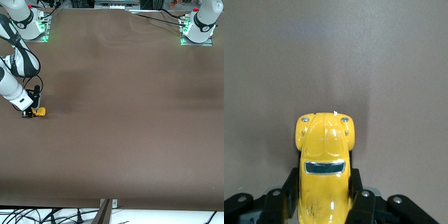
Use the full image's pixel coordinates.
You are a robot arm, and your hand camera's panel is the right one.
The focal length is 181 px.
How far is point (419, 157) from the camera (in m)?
0.17
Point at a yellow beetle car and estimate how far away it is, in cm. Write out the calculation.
Location: (324, 163)
Edges: (299, 167), (350, 167)
Size in pixels = 350 - 299 = 51 px
Actual size ≈ 3.5 cm
Depth = focal length * actual size / size in pixels = 181 * 3.5 / 51 = 12.4 cm
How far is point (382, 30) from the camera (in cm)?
15.3
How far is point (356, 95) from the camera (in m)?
0.16
